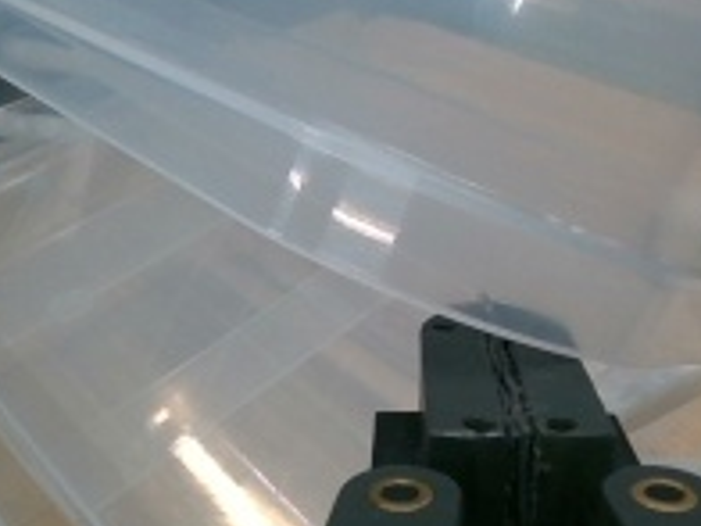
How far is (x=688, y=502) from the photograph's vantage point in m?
0.068

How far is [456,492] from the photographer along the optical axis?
0.070 metres

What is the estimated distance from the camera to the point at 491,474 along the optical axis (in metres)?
0.080

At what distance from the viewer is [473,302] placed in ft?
0.340

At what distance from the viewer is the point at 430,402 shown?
0.086m

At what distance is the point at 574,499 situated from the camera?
7.8 cm

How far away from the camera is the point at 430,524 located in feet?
0.217
